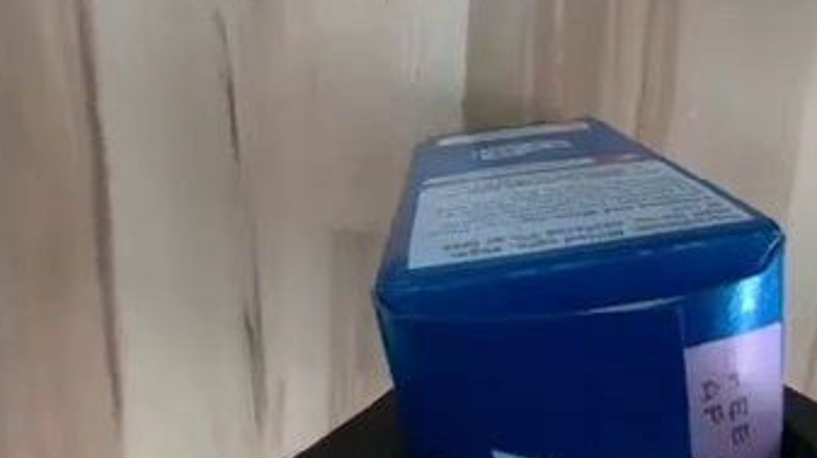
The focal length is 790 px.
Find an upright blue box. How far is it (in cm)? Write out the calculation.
Pixel: (585, 415)
Edges: (400, 413), (783, 409)
Size in pixels = √((783 − 400)² + (413 − 409)²) = 383 px
Actual size ≈ 4.0 cm
Distance from the camera = focal length × actual size / size in pixels = 790 × 4.0 / 383 = 8.3 cm
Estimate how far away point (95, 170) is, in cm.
19.8
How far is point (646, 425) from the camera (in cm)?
7.9
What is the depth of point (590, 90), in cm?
20.1
